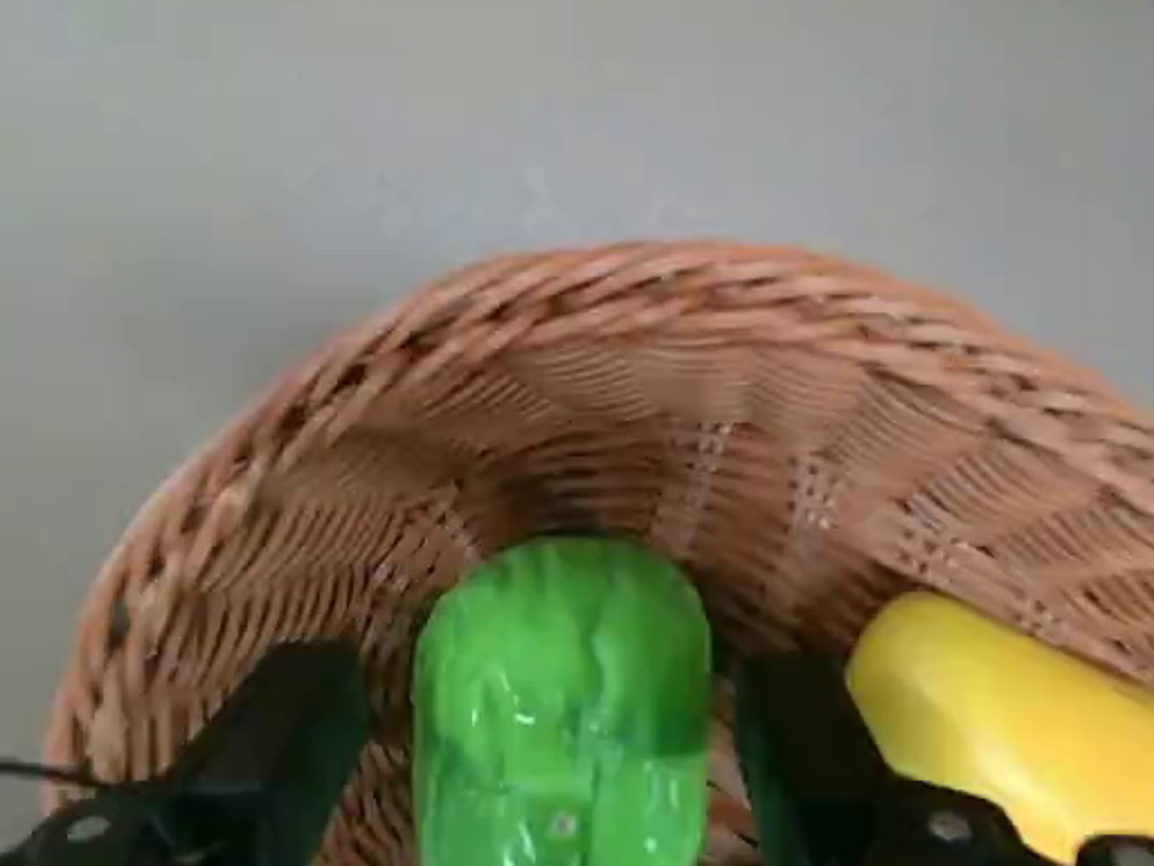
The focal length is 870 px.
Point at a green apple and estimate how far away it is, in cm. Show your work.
Location: (563, 711)
Edge pixels: (412, 729), (707, 729)
Apparent size = 707 - 412 = 295 px
Physical size: about 5.6 cm
Depth = focal length * physical size / apparent size = 870 * 5.6 / 295 = 16.5 cm
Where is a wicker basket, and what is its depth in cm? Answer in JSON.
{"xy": [633, 385], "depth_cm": 19.2}
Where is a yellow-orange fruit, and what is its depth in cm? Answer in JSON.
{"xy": [1056, 734], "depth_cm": 17.1}
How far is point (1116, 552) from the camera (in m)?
0.182
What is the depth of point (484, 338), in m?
0.159
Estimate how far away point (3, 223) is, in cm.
22.4
